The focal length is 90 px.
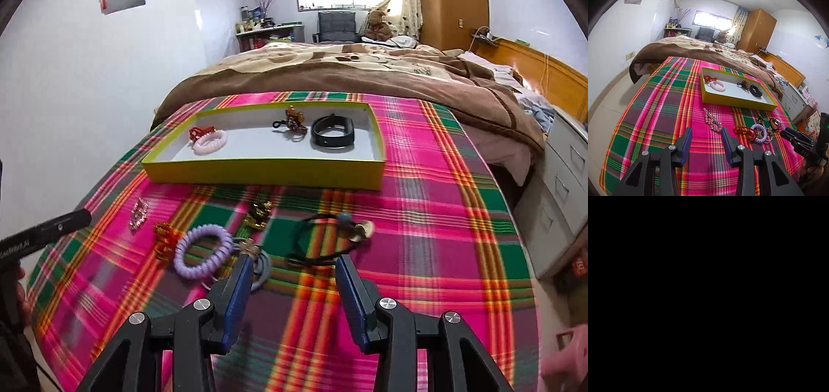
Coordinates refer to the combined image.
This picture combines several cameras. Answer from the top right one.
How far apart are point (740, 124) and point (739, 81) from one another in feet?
0.697

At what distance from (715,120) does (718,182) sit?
0.125 metres

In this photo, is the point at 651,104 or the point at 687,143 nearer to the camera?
the point at 687,143

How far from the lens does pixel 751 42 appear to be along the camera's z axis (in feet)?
5.640

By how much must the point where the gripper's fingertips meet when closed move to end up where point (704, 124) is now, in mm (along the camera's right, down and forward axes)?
(-7, 4, 51)

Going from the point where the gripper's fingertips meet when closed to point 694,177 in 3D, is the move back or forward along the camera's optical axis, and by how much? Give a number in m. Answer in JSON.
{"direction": "back", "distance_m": 0.024}

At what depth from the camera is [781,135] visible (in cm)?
17.3

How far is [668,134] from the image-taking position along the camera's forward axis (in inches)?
5.69

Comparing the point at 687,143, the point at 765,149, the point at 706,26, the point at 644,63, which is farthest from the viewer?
the point at 706,26

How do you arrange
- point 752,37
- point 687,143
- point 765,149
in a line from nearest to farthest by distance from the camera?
point 687,143 < point 765,149 < point 752,37

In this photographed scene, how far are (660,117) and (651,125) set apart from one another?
2.5 centimetres

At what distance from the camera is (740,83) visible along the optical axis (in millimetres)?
337

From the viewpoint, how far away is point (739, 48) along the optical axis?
2235 mm

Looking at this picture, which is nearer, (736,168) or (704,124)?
(736,168)

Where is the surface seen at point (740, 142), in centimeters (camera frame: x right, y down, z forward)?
(6.8, 7.6, 17.2)

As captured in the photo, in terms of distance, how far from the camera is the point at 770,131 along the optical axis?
0.667 ft

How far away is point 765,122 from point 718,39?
111.28 inches

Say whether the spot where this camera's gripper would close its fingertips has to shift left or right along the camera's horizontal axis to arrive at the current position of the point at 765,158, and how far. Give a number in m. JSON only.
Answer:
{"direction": "right", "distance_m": 0.049}

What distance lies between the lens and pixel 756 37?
1.596 m

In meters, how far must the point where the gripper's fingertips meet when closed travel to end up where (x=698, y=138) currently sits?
0.040

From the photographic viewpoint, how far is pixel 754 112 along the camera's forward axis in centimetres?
25.7

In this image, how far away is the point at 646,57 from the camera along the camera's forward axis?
1.866 feet

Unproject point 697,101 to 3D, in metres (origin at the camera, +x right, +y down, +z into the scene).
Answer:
(-0.024, -0.010, 0.224)

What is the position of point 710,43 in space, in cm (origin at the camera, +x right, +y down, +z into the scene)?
(4.7, -99.3, 125.7)

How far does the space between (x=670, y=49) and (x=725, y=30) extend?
2459 mm

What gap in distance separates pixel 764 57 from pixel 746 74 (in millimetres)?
1982

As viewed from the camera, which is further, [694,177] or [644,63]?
[644,63]
